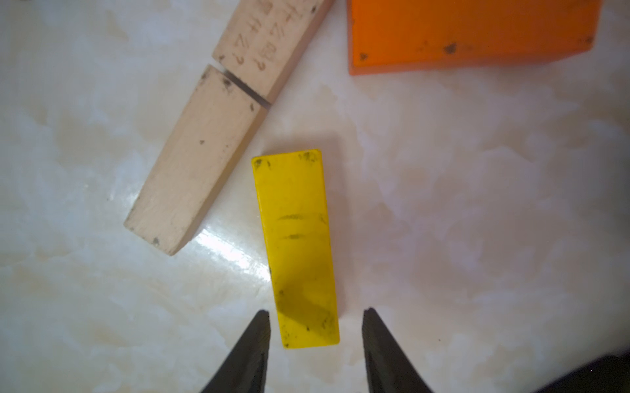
Looking at the wrist camera feed, what's the up/down separation between the orange block at pixel (470,30) and the gripper's pointing line? Roughly is fine. Answer in a sentence. Answer: From the hand camera's perspective, the orange block at pixel (470,30) is offset from the gripper centerline by 103mm up.
Say whether I should move up or down, in my camera's view, to point at the yellow block at pixel (294,238). Answer in a sentence. Answer: For pointing at the yellow block at pixel (294,238), the required shift in the wrist image is up.
Lateral offset, tool tip to the yellow block at pixel (294,238)? Roughly is fine. Answer in a sentence. Answer: Measured left/right from the fingertips, the yellow block at pixel (294,238) sits 8mm to the left.
How much distance separates the camera from the orange block at pixel (470,30)? Roughly is fine. Answer in a sentence. Answer: The z-distance from the camera to the orange block at pixel (470,30) is 82mm.
What's the left-right separation from the fingertips to the orange block at pixel (470,30)? Roughly is fine. Answer in a sentence. Answer: Centering the tool tip on the orange block at pixel (470,30) calls for a sideways translation of 58mm to the right.
